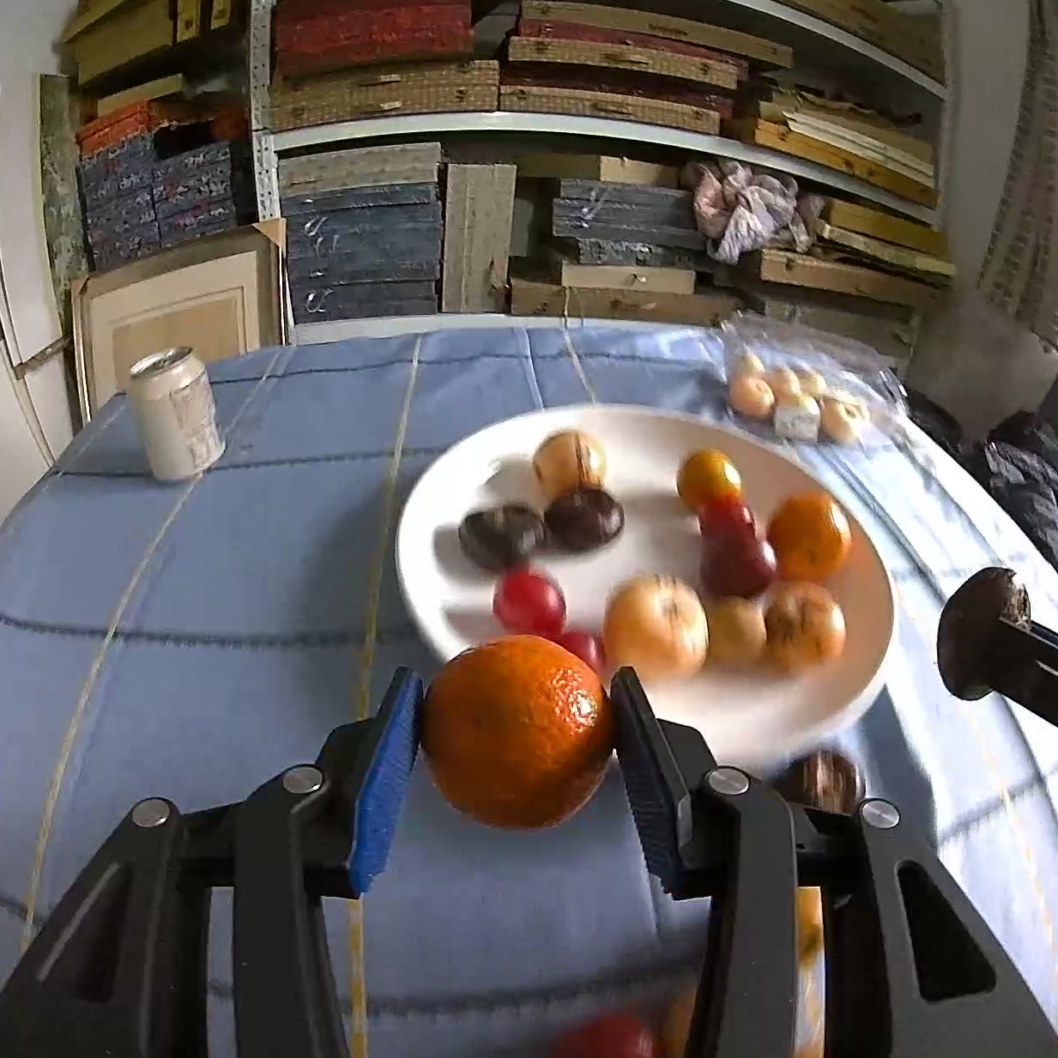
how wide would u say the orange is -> 0.042 m
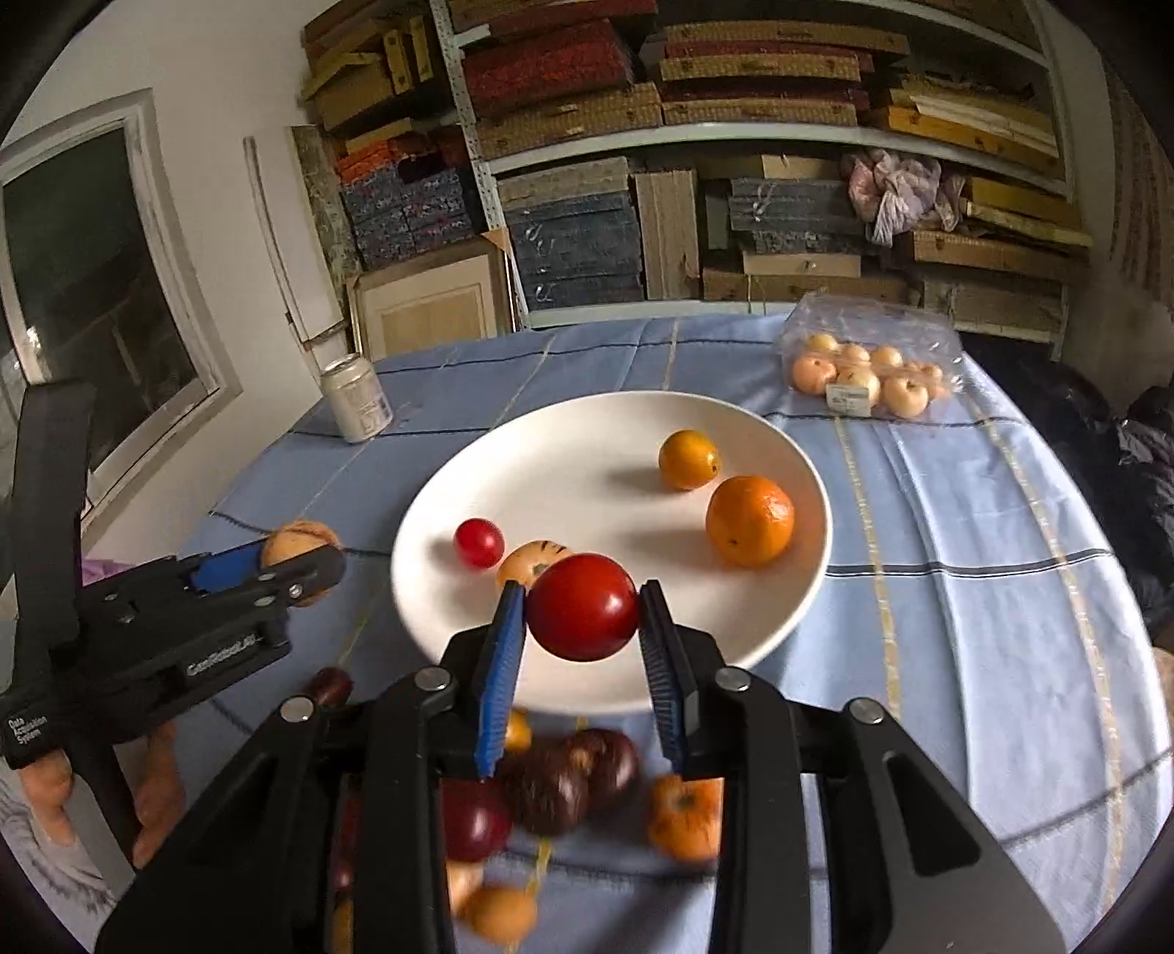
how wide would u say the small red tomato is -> 0.029 m
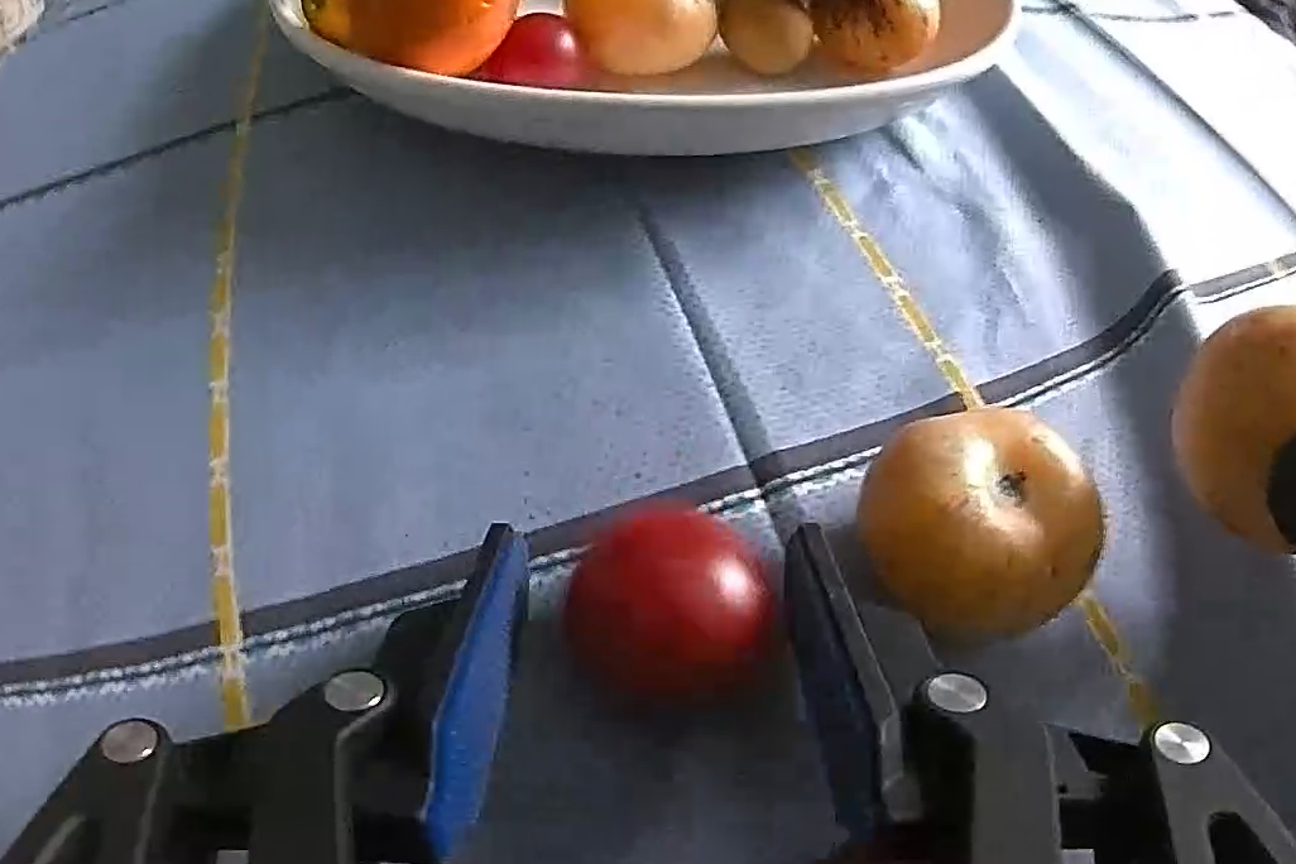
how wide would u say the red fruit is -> 0.031 m
